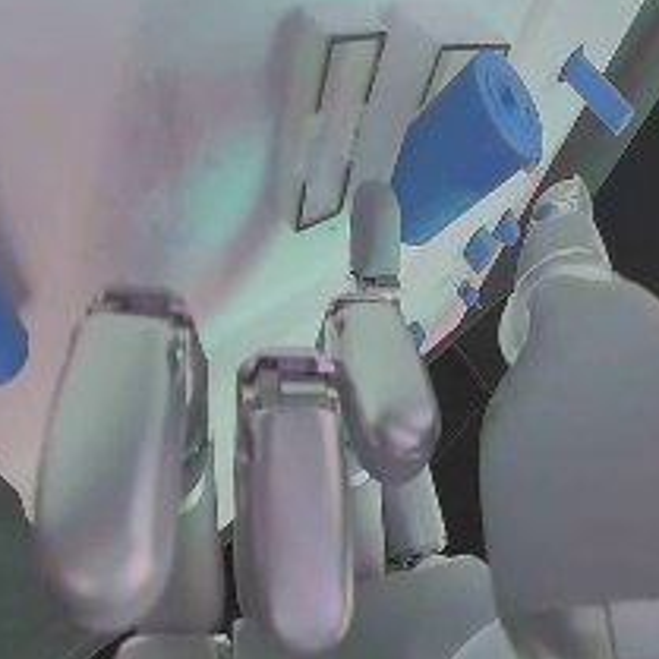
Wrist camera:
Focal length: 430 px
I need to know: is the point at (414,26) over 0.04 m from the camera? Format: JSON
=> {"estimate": true}
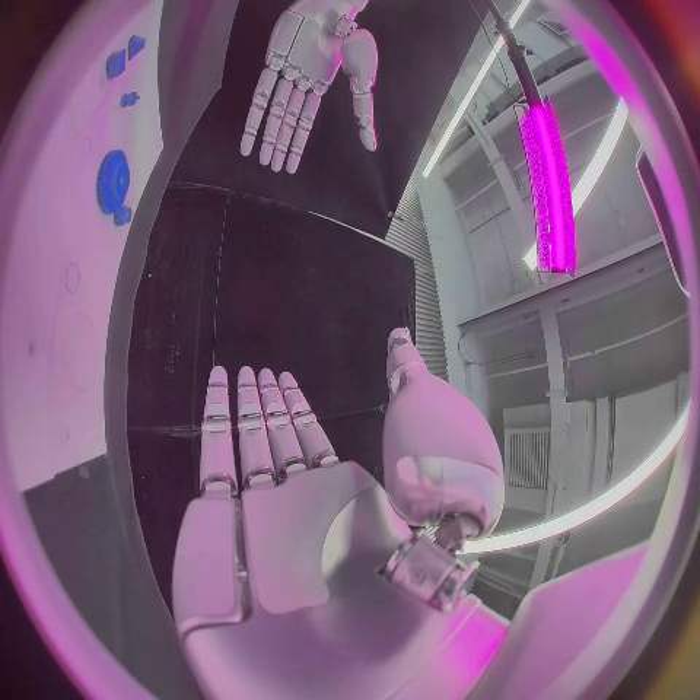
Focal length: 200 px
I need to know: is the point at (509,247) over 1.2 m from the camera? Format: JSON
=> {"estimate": true}
